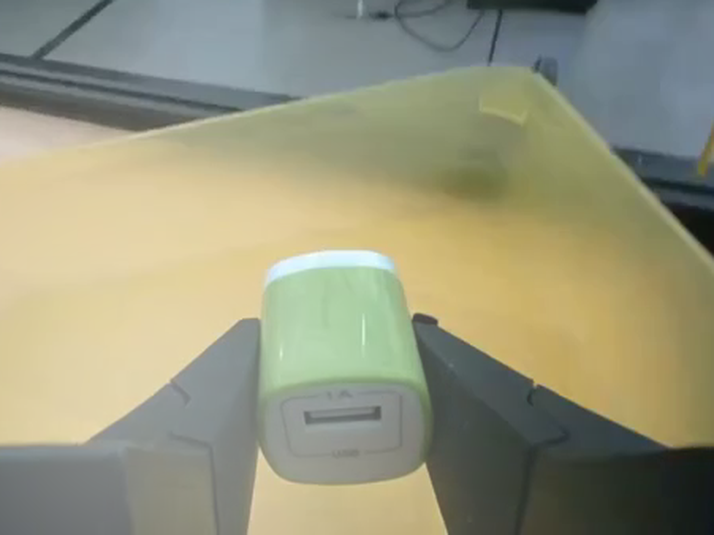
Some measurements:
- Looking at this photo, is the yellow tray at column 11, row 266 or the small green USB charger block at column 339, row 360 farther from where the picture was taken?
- the yellow tray
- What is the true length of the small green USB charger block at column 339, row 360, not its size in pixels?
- 4.2 centimetres
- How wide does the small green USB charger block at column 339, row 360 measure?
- 2.6 centimetres
